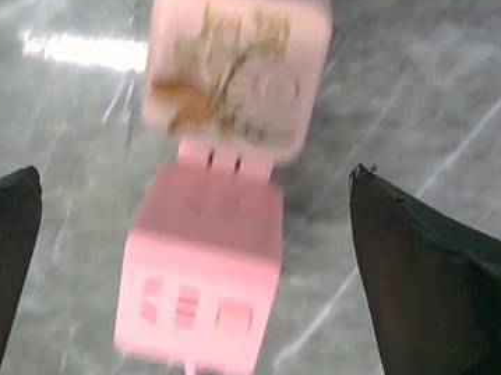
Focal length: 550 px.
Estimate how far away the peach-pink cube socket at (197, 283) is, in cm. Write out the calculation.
Real span ≈ 7.6 cm
Opposite edges: (180, 361), (221, 174)
Span in pixels = √((221 − 180)² + (361 − 174)²) = 191 px
Distance from the camera = focal length × real span / span in pixels = 550 × 7.6 / 191 = 21.9 cm
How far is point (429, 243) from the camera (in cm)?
9.3
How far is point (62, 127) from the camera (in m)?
0.292
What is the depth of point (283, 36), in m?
0.167
